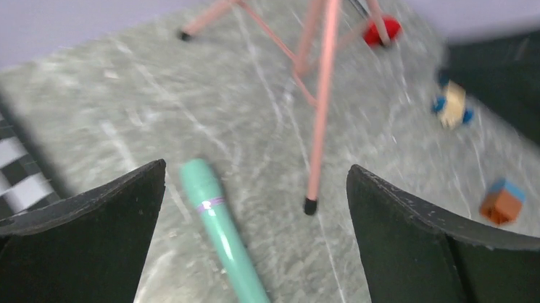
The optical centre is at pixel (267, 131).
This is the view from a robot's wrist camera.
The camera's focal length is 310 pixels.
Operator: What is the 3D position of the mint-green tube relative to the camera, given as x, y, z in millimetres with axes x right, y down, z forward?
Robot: [-89, 64, 408]
